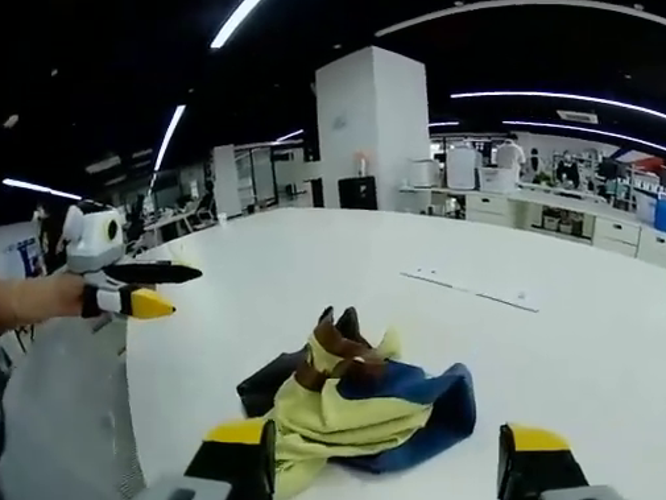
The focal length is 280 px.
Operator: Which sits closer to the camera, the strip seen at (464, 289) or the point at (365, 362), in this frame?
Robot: point at (365, 362)
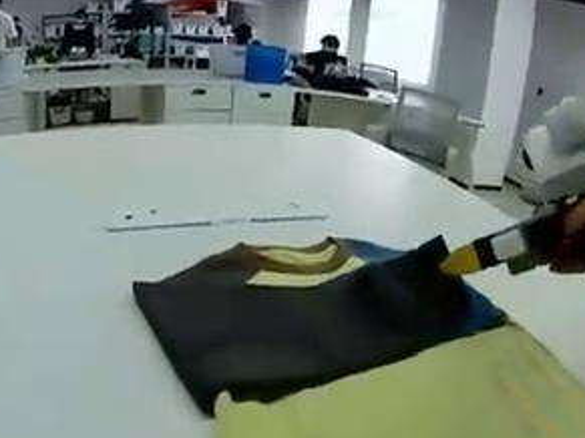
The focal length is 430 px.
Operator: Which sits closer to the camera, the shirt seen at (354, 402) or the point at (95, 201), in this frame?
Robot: shirt seen at (354, 402)
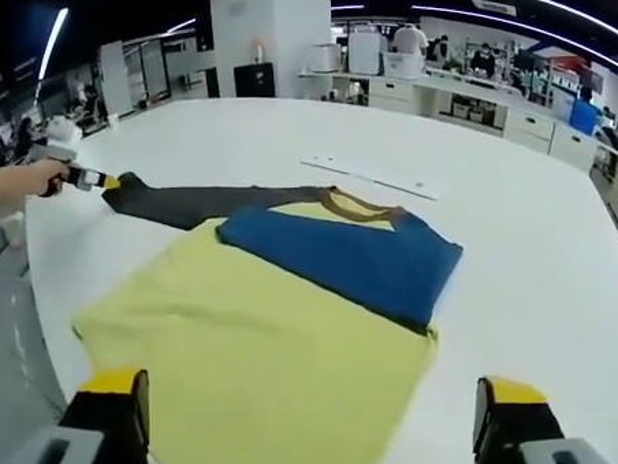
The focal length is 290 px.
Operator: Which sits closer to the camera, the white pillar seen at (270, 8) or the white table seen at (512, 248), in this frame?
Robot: white table
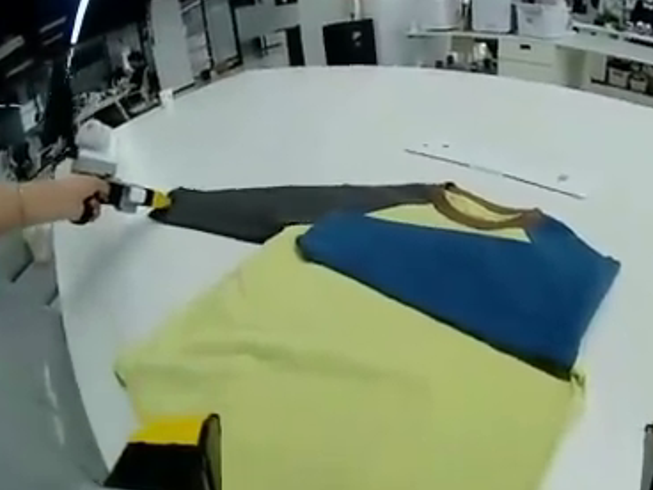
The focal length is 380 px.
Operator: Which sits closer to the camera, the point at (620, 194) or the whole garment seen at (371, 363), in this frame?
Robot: whole garment seen at (371, 363)
